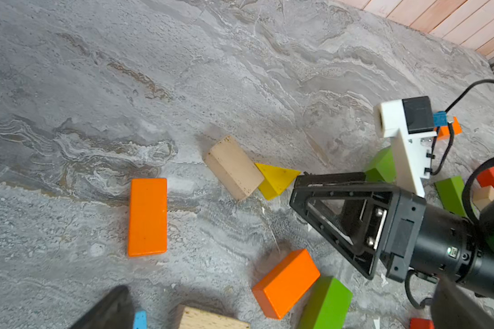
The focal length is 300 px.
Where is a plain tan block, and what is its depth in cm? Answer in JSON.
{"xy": [228, 160], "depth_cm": 30.4}
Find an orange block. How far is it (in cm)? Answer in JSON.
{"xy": [291, 278], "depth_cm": 28.8}
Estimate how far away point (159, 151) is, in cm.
30.4
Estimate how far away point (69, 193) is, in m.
0.26
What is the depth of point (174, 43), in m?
0.36
